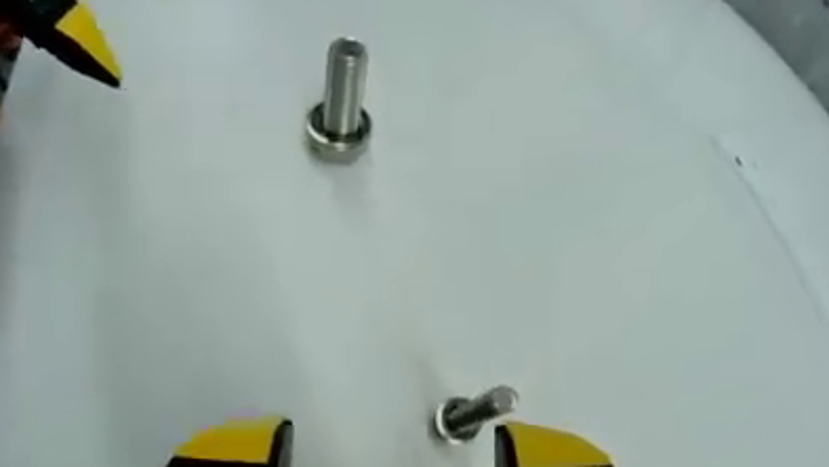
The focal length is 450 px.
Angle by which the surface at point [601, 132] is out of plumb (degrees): 90 deg
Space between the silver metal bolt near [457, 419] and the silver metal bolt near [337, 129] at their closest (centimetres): 13.6 cm
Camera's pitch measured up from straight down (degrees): 34 deg
